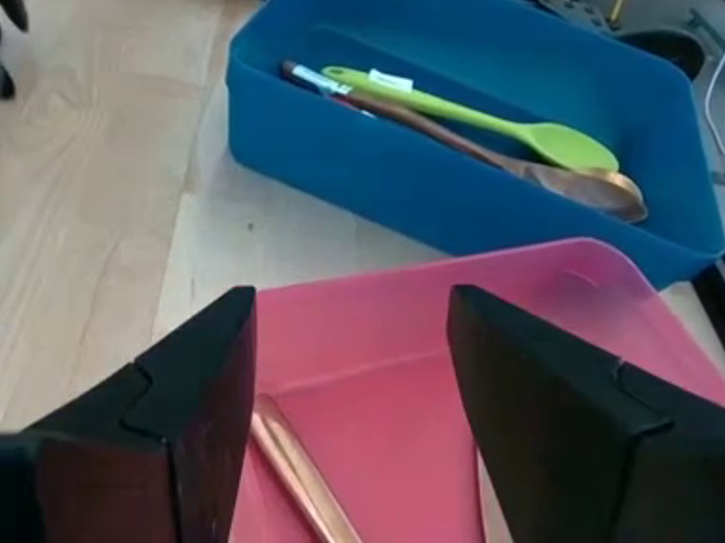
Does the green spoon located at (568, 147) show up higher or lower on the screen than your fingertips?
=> higher
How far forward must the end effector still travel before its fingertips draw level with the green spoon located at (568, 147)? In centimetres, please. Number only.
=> 28.8
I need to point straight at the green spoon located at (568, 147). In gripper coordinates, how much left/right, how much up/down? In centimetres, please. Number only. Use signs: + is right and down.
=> [16.7, 4.8]
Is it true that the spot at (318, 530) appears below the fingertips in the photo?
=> yes
